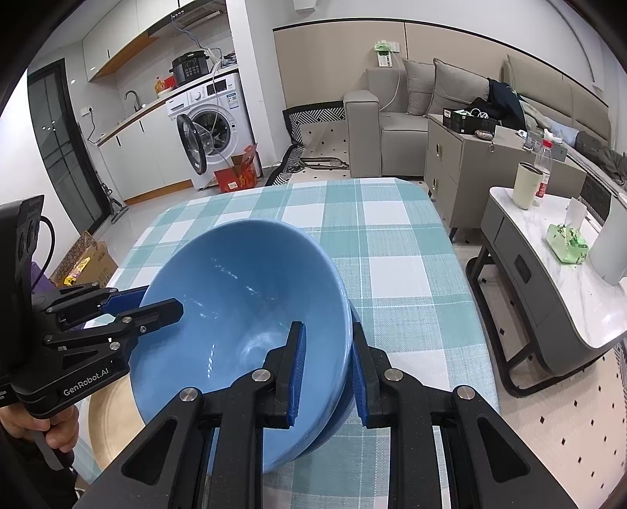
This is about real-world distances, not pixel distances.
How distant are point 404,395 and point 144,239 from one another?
64.0 cm

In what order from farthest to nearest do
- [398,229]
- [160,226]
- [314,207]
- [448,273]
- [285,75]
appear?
[285,75] → [160,226] → [314,207] → [398,229] → [448,273]

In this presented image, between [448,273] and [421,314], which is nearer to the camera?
[421,314]

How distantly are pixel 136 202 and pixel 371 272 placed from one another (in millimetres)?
2762

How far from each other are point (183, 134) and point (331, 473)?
1922mm

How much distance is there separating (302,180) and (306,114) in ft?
2.444

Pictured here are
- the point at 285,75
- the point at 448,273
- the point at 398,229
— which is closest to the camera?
the point at 448,273

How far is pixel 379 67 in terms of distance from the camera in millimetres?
1293

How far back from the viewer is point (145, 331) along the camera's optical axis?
0.400 ft

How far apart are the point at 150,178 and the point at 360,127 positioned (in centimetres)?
197.7

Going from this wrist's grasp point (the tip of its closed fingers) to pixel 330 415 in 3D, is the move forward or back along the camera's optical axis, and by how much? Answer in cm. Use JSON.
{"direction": "back", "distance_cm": 4.1}

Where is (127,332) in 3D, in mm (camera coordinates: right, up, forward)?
(-118, -37, 104)

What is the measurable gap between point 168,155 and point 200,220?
1.749m

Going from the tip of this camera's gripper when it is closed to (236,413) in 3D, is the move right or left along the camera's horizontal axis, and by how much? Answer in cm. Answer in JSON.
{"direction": "left", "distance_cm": 2.7}

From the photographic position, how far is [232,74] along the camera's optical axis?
1055 millimetres

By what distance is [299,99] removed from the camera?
1647 millimetres

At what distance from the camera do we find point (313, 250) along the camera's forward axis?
14.2 cm

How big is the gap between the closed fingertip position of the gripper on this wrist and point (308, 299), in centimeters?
3.7

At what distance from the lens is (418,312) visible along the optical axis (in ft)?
0.877

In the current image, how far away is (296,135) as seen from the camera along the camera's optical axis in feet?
6.125

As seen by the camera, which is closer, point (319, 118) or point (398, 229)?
point (398, 229)

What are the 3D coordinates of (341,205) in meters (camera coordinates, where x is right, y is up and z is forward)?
(0.030, 0.123, 0.439)

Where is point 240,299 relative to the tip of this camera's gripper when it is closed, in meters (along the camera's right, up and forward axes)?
(-0.071, 0.013, 0.062)

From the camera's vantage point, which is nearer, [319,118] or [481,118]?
[481,118]

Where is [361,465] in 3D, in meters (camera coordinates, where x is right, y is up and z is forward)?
(0.033, -0.175, 0.162)

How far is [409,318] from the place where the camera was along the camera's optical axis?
263 millimetres

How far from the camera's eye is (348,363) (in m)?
0.098
